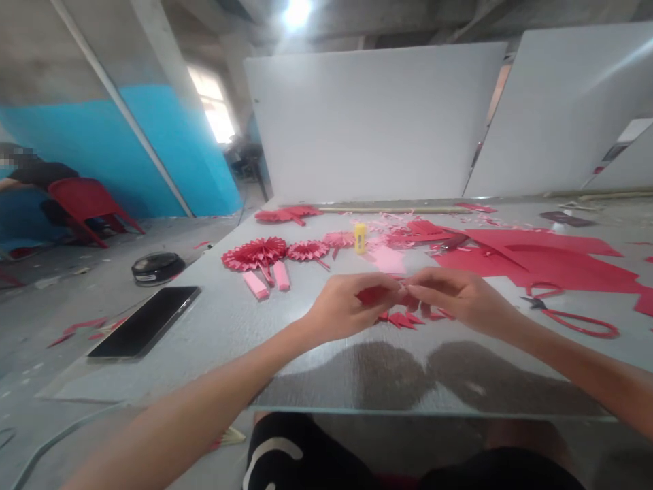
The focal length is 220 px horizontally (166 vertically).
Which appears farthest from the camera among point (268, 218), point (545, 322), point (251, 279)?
point (268, 218)

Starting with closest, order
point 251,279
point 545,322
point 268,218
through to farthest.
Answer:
point 545,322 → point 251,279 → point 268,218

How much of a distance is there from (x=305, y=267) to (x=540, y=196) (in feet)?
3.69

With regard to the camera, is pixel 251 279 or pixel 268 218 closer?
pixel 251 279

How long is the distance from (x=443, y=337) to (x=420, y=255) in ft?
0.84

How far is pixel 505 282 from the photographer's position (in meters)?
0.40

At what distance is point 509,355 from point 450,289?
14.4cm

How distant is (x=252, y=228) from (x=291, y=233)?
0.515 ft

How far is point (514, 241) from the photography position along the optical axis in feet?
1.72

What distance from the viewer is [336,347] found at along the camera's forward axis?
300 mm

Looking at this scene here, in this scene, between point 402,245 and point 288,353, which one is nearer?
point 288,353

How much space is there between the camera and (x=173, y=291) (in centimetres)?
46.1

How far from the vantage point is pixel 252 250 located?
52.6 cm

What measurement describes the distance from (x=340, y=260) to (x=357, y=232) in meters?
0.10

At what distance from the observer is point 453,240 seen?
556 millimetres

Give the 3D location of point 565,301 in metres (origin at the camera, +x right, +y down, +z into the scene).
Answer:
(0.404, 0.125, 0.348)

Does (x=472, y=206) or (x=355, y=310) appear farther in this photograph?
(x=472, y=206)

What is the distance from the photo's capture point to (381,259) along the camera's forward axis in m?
0.50

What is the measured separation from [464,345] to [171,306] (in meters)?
0.53

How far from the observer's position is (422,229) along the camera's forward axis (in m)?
0.63

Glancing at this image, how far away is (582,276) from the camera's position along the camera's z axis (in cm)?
39.9

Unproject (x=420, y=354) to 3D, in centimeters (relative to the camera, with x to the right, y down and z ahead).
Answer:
(12.4, 19.1, 27.8)

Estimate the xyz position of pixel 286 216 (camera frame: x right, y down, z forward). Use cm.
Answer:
(-14.5, -13.7, 79.6)
